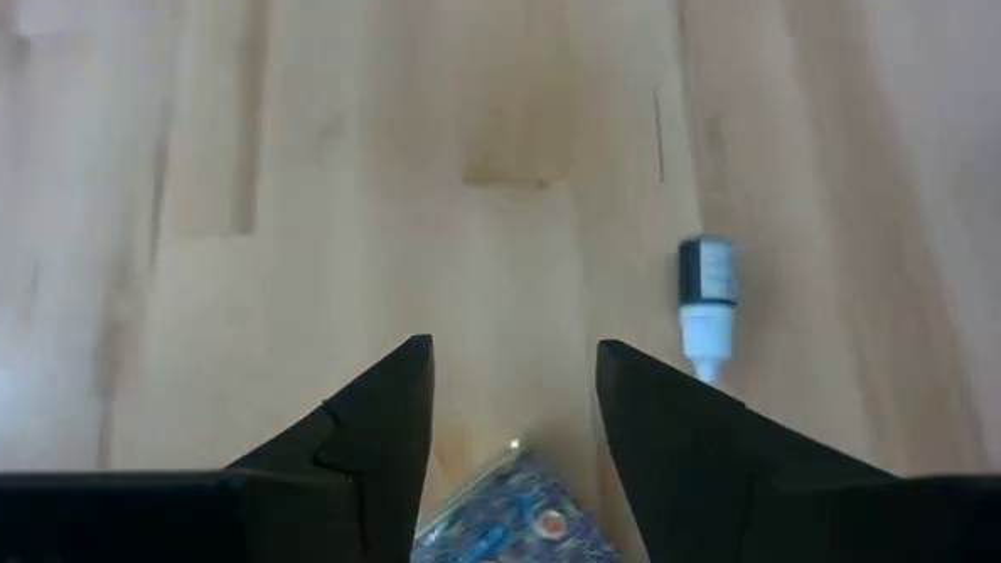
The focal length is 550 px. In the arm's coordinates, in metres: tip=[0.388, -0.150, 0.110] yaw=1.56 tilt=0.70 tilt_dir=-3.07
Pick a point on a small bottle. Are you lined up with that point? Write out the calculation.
Small bottle: at (706, 278)
Spot straight below the gripper: (513, 405)
Gap right in the picture ≈ 0.067 m
Gap up in the picture ≈ 0.039 m
Picture right, in the arm's axes = (cos(yaw), sin(yaw)) = (cos(1.56), sin(1.56)) = (0.011, 1.000)
Picture up, in the arm's axes = (-sin(yaw), cos(yaw)) = (-1.000, 0.011)
Move = gap right · picture right + gap up · picture up = 0.067 · (0.011, 1.000) + 0.039 · (-1.000, 0.011) = (-0.038, 0.067) m
Target = tip + move = (0.388, -0.150) + (-0.038, 0.067) = (0.350, -0.083) m
Length of the move = √((-0.038)² + 0.067²) = 0.077 m
Lined up (within 0.02 m)? 0.077 ≥ 0.02, so no
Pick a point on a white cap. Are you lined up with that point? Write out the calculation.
White cap: at (706, 319)
Spot straight below the gripper: (513, 405)
Gap right in the picture ≈ 0.066 m
Gap up in the picture ≈ 0.026 m
Picture right, in the arm's axes = (cos(yaw), sin(yaw)) = (cos(1.56), sin(1.56)) = (0.011, 1.000)
Picture up, in the arm's axes = (-sin(yaw), cos(yaw)) = (-1.000, 0.011)
Move = gap right · picture right + gap up · picture up = 0.066 · (0.011, 1.000) + 0.026 · (-1.000, 0.011) = (-0.025, 0.066) m
Target = tip + move = (0.388, -0.150) + (-0.025, 0.066) = (0.363, -0.084) m
Length of the move = √((-0.025)² + 0.066²) = 0.071 m
Lined up (within 0.02 m)? 0.071 ≥ 0.02, so no
